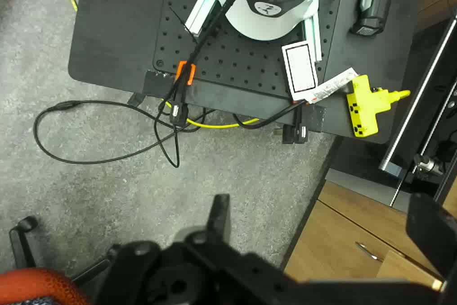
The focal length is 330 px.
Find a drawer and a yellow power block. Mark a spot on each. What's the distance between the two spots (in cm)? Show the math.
Drawer: at (326, 258), depth: about 103.1 cm
Yellow power block: at (369, 102), depth: about 59.8 cm
Gap across the image: about 40.7 cm
Depth gap = 103.1 - 59.8 = 43.3 cm
Distance = sqrt(gap across the image^2 + depth gap^2) = sqrt(40.7^2 + 43.3^2) = 59.4 cm
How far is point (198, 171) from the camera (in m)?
1.372
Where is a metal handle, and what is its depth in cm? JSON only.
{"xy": [360, 246], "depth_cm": 86.1}
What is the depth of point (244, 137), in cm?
137.1
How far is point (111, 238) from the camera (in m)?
1.372
